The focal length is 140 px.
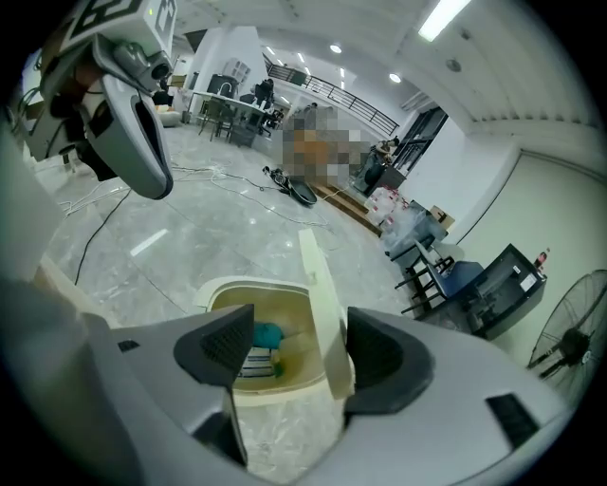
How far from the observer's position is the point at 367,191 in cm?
297.2

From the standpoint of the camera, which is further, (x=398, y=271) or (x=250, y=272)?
(x=398, y=271)

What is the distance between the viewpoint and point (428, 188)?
218.4 centimetres

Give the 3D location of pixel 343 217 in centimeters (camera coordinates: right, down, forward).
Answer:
(61.7, -31.5, 201.6)

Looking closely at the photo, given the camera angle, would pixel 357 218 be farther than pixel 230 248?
Yes

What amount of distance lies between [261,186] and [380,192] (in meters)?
1.95

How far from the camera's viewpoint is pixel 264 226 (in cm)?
104.7

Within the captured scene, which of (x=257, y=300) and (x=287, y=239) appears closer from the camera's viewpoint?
(x=257, y=300)

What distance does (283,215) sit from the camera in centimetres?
127.0

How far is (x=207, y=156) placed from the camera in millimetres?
1455

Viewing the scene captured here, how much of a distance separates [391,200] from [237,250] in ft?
7.61

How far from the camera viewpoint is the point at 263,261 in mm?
817

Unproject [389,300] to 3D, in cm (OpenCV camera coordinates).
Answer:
(80.4, 55.6, 113.0)

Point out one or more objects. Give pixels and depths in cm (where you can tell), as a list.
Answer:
- printed packet (249, 363): 35.1 cm
- lid (321, 284)
- bin (219, 296): 22.8 cm

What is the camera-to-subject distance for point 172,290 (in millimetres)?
459

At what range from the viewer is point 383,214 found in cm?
217.8

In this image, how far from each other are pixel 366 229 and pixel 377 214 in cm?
32.5

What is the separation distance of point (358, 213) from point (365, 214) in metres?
0.27
